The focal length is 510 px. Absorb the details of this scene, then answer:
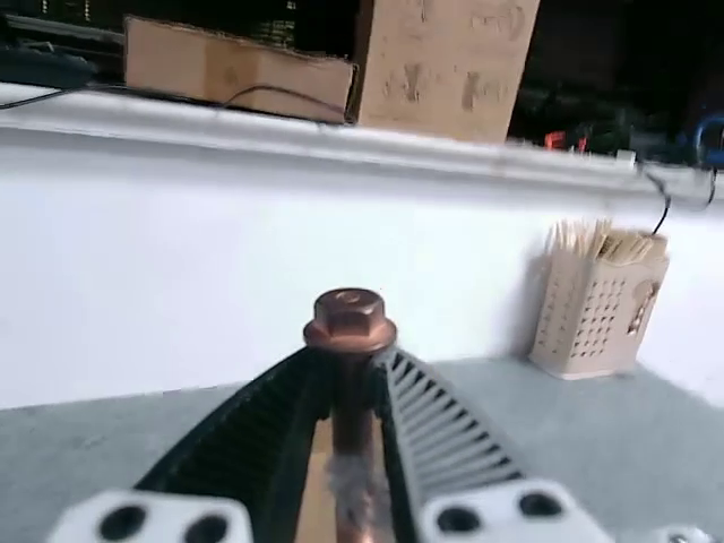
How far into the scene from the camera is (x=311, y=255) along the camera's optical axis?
1.693ft

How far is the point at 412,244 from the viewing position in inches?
22.16

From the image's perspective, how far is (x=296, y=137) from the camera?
17.56 inches

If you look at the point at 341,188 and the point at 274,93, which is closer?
the point at 274,93

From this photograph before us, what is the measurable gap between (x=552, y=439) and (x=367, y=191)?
311 mm

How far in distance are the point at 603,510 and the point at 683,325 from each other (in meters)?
0.472

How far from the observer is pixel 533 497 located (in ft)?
0.255

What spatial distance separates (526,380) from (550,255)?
0.536ft

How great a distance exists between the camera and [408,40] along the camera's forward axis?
18.14 inches

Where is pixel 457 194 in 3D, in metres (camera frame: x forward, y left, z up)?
(0.565, -0.106, 0.085)

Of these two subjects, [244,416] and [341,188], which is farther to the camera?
[341,188]

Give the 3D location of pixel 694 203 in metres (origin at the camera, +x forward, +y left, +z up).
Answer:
(0.692, -0.450, 0.092)

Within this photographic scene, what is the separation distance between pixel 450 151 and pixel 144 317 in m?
0.331

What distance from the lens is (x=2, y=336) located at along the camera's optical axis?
0.421 meters

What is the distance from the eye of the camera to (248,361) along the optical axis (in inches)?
20.68

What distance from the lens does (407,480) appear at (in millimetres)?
84

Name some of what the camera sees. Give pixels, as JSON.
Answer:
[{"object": "bolt", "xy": [352, 341]}]

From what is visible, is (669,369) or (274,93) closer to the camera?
(274,93)
